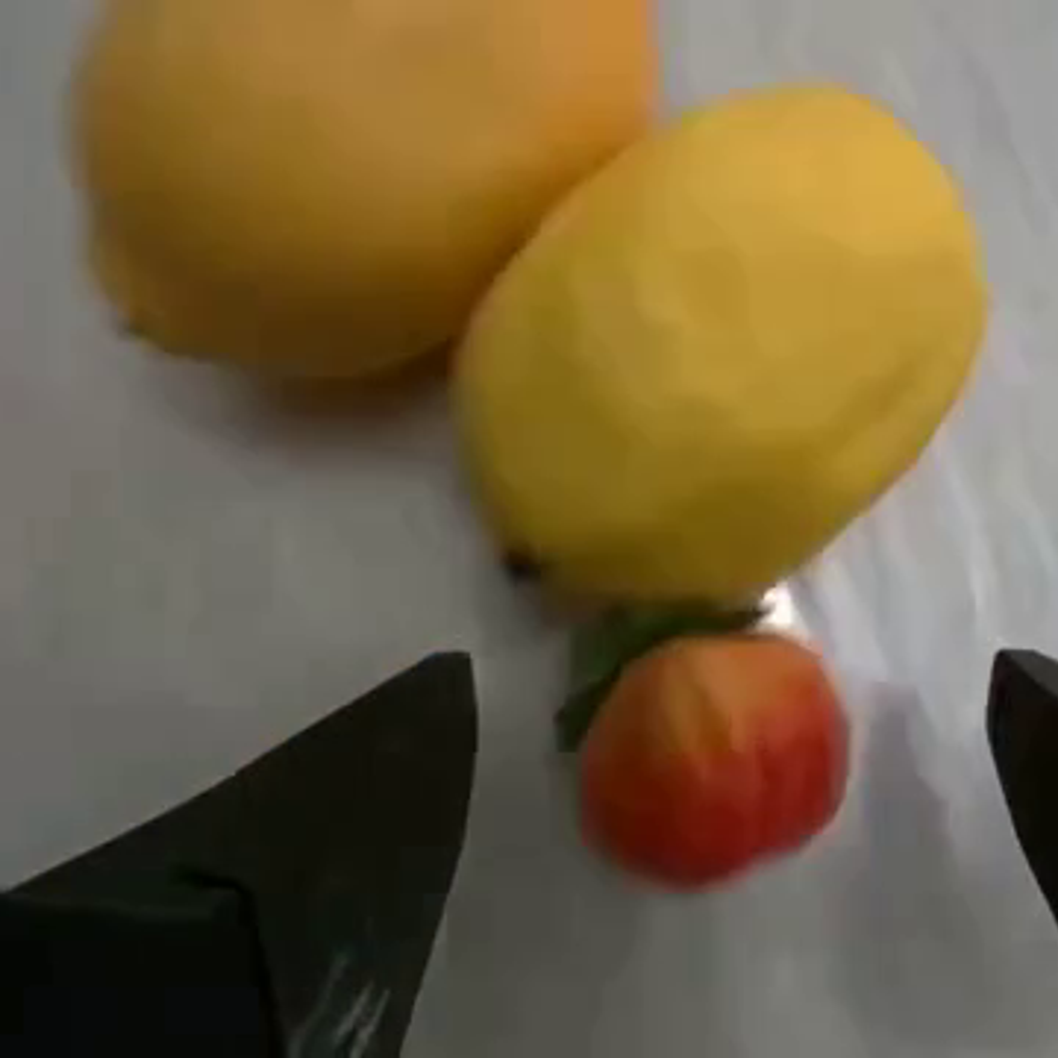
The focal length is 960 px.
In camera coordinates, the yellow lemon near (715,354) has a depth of 9 cm.
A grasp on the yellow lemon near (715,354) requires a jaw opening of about 6 cm.
